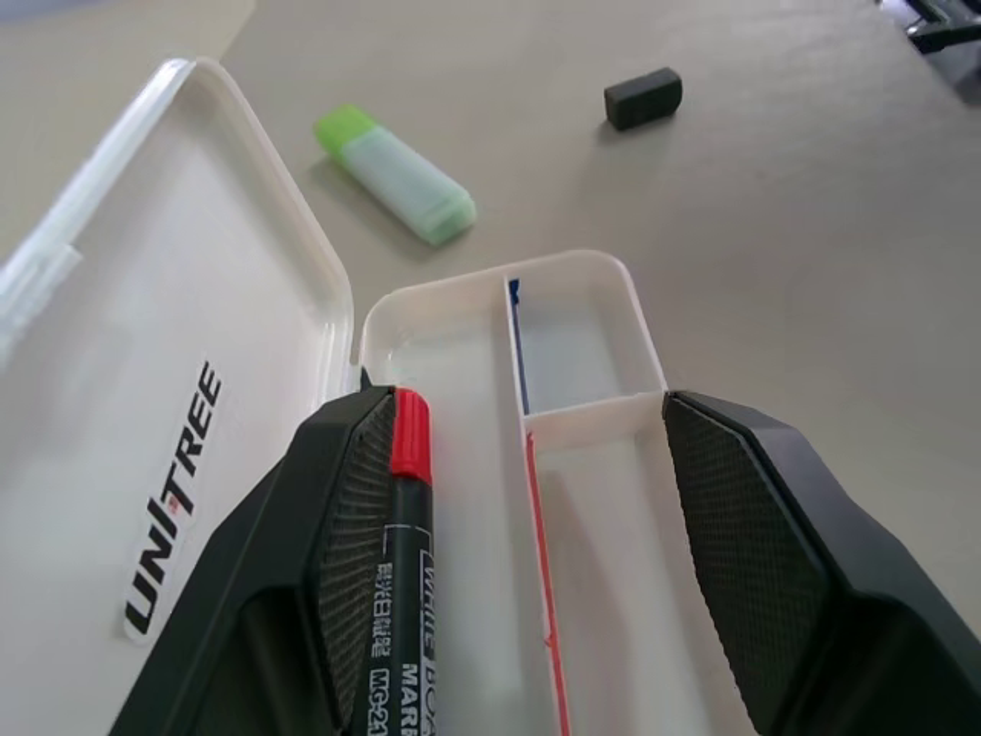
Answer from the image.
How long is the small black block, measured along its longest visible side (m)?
~0.034 metres.
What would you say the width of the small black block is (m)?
~0.019 metres.
